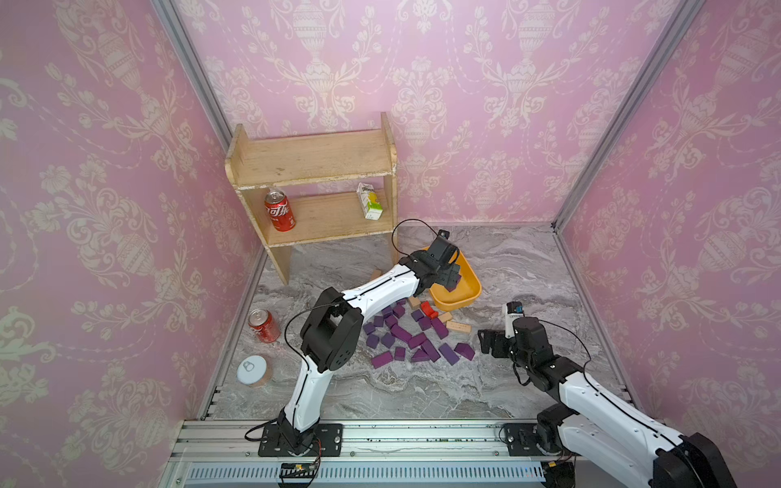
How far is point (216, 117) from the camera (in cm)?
88.8
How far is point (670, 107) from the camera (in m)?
0.760
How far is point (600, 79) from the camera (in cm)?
83.2
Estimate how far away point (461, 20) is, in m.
0.736
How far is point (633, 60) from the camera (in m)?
0.796
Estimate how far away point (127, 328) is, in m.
0.621
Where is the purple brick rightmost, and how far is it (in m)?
(465, 350), 0.880 m
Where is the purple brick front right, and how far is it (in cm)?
(451, 356), 88.7 cm
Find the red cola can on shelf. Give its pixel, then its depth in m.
(278, 208), 0.839 m
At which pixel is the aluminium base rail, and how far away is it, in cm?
(376, 453), 74.1 cm
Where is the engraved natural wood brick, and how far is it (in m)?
(450, 325), 0.941 m
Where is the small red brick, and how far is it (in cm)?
(426, 307), 98.3 cm
